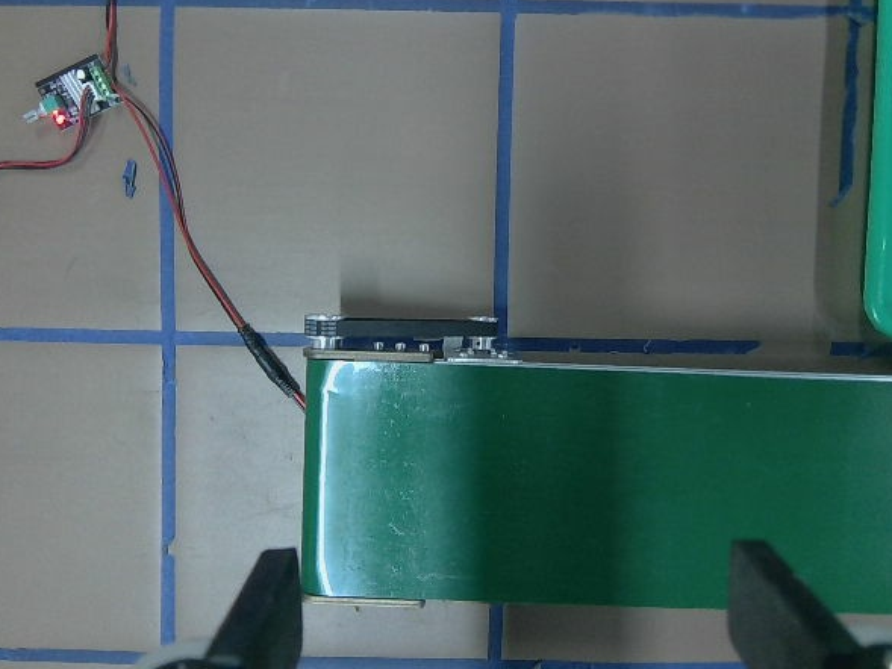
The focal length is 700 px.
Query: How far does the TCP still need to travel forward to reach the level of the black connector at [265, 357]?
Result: About 34.2 centimetres.
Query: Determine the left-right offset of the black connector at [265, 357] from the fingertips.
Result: About 15.0 centimetres left.
